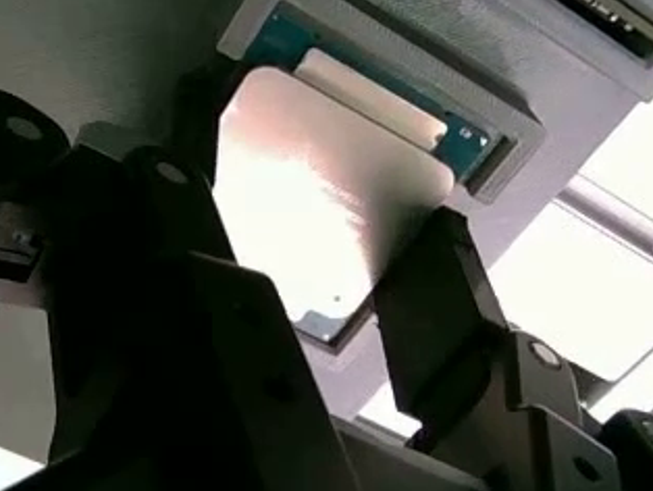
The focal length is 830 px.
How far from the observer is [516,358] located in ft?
0.401

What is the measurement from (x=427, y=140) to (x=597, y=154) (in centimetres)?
4.2

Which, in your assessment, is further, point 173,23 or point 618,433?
point 173,23

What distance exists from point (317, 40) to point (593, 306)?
9.6cm

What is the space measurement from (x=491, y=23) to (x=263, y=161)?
47 millimetres

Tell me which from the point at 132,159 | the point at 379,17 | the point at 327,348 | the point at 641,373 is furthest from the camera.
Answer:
the point at 641,373

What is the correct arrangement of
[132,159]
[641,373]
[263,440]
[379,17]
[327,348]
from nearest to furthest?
[263,440] < [132,159] < [379,17] < [327,348] < [641,373]

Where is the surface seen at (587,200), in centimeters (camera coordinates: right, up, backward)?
(5.4, 0.9, -17.7)

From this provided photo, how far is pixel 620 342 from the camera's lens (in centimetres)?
19.9

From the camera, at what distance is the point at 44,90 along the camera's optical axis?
0.477ft

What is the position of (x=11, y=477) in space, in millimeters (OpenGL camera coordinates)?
(-82, -60, -207)

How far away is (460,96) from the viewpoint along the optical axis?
0.467ft

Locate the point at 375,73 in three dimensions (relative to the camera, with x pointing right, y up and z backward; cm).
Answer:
(0.8, 2.9, -14.2)

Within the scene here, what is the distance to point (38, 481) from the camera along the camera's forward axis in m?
0.068

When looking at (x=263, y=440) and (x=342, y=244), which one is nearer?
(x=263, y=440)

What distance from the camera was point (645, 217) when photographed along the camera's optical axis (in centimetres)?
18.1

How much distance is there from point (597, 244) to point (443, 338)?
6.1cm

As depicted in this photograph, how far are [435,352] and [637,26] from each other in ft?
0.192

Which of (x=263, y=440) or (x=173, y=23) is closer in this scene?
(x=263, y=440)

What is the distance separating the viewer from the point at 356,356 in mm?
183

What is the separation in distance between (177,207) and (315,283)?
0.182 ft

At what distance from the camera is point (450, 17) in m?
0.146

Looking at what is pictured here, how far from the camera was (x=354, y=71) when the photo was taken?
5.50 inches
